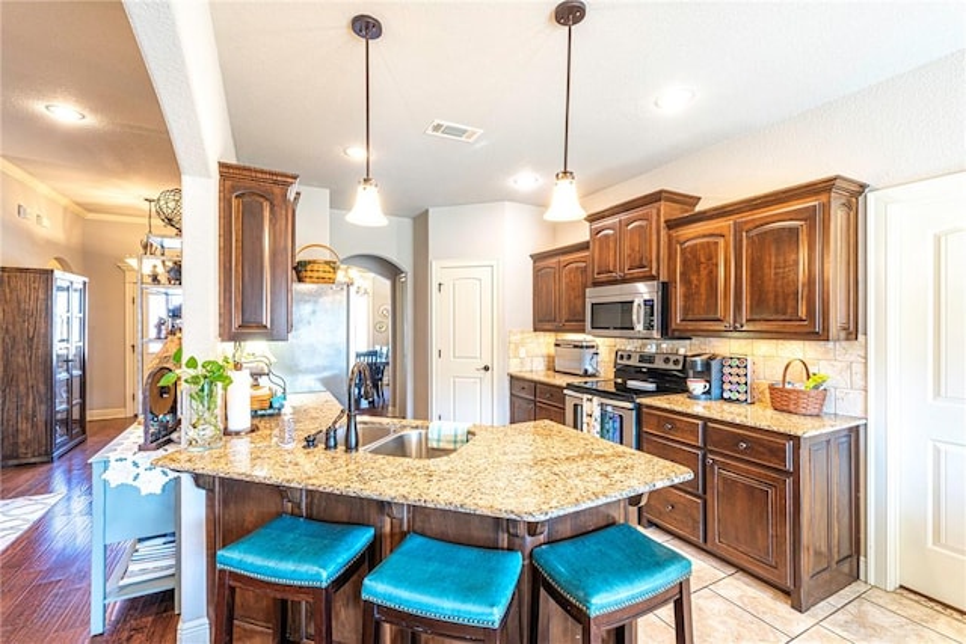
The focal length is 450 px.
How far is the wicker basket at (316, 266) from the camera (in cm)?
330.9
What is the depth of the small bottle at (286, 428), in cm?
198.3
